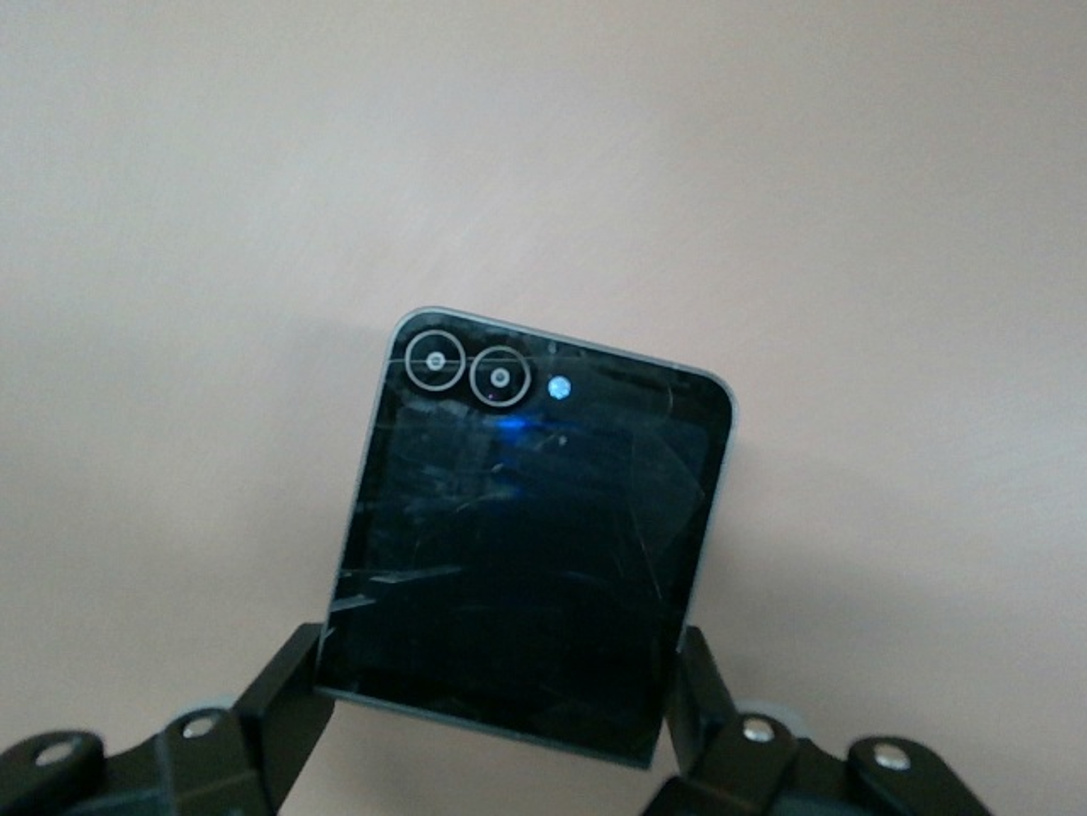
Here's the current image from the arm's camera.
the phone breadth	7 cm
the phone depth estimate	14 cm
